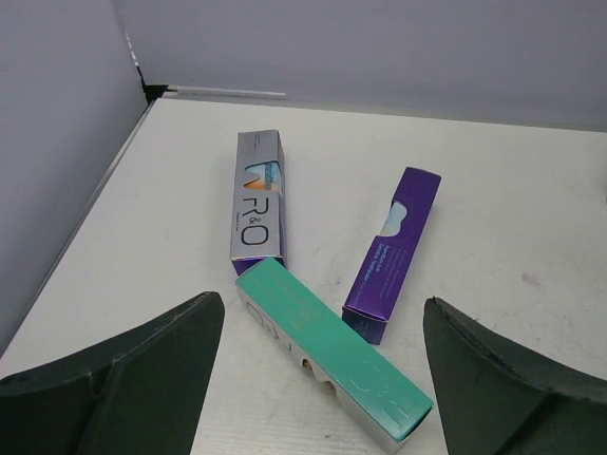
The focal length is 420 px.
distance from the purple carton at (372, 300) to the teal carton at (385, 403) is roughly 8.5 centimetres
The estimate for the length of the teal carton at (385, 403) is 18.3 centimetres.
To grasp the teal carton at (385, 403), the gripper must open about 4.3 centimetres.
